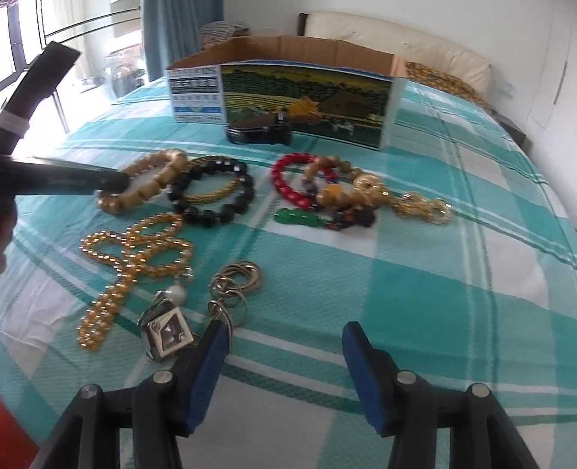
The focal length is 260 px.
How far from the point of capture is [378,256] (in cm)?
16.9

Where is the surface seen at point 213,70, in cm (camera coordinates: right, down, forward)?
(-8.4, -19.0, 25.2)

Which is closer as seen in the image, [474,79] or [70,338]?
[70,338]

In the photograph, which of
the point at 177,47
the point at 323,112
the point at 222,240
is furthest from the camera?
the point at 177,47

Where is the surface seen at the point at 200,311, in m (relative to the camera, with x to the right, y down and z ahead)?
(-0.050, 0.043, 0.138)

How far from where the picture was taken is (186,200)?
18.9 cm

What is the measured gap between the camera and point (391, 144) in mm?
284

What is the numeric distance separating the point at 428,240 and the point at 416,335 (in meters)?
0.08

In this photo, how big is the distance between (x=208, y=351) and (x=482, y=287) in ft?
0.60

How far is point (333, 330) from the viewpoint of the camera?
0.13 m

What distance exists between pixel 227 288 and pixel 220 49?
0.42 metres

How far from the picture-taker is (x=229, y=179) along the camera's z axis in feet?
0.72

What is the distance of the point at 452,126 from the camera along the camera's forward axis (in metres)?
0.36

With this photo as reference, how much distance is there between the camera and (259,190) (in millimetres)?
212

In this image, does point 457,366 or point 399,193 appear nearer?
point 457,366

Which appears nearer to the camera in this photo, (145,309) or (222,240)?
(145,309)

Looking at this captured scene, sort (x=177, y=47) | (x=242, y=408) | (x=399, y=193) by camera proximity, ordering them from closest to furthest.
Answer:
1. (x=242, y=408)
2. (x=399, y=193)
3. (x=177, y=47)

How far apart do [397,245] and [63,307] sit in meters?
0.24

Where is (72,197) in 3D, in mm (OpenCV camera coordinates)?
(-233, -46, 212)

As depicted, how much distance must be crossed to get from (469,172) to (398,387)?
30.0cm

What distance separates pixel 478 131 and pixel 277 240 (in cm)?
46.7

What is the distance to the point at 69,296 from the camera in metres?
0.14

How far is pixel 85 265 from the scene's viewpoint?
0.15 meters
